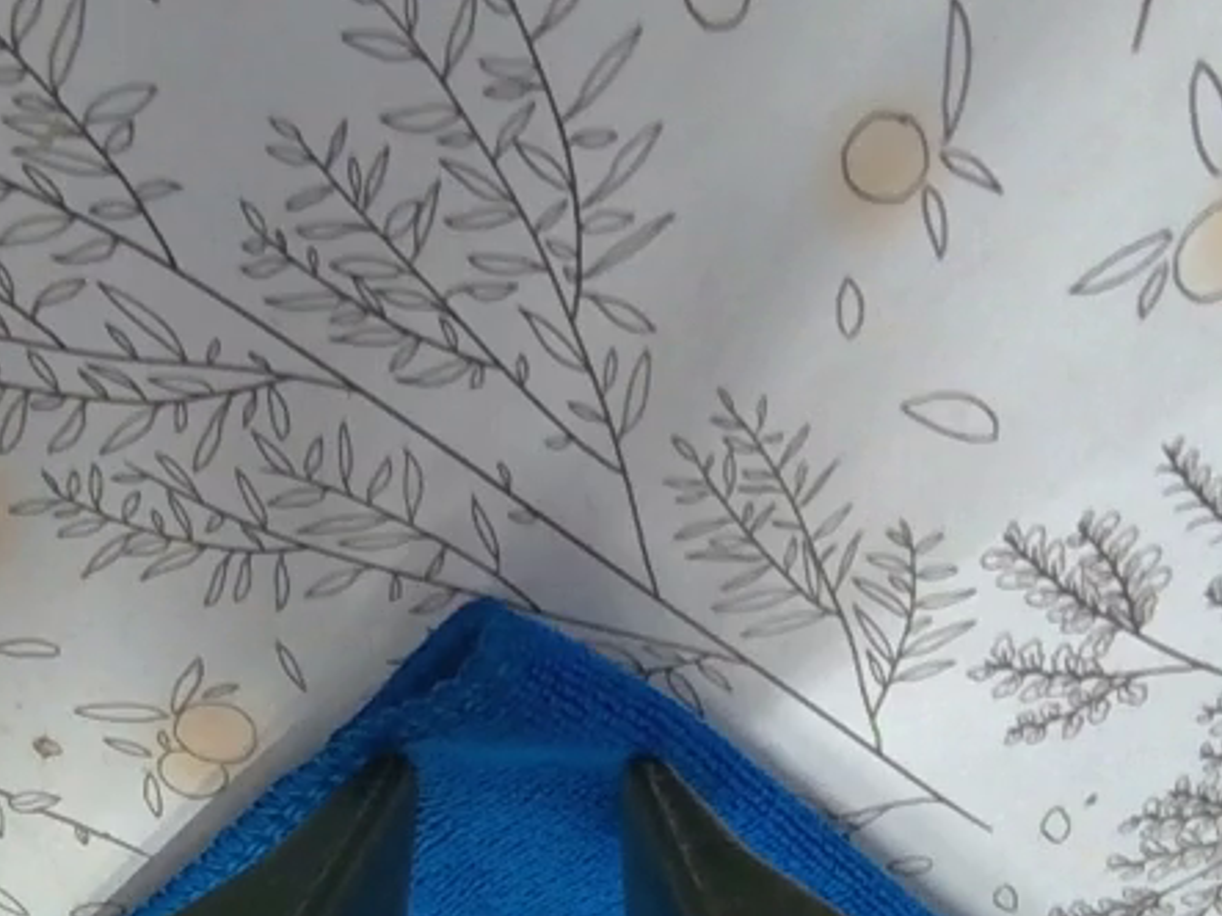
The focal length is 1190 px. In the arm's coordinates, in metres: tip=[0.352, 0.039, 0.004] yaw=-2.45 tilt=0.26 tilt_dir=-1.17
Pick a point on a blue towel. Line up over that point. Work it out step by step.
Blue towel: pixel (517, 718)
Going straight down, the gripper lands at: (513, 770)
Error right in the image ≈ 0.001 m
Error up in the image ≈ 0.009 m
Image right, in the arm's axes = (cos(yaw), sin(yaw)) = (cos(-2.45), sin(-2.45)) = (-0.770, -0.638)
Image up, in the arm's axes = (-sin(yaw), cos(yaw)) = (0.638, -0.770)
Move = error right · image right + error up · image up = 0.001 · (-0.770, -0.638) + 0.009 · (0.638, -0.770) = (0.005, -0.008) m
Goal = tip + move = (0.352, 0.039) + (0.005, -0.008) = (0.357, 0.031) m
Length of the move = √(0.005² + (-0.008)²) = 0.009 m
Lined up before the move (within 0.02 m)? 0.009 < 0.02, so yes
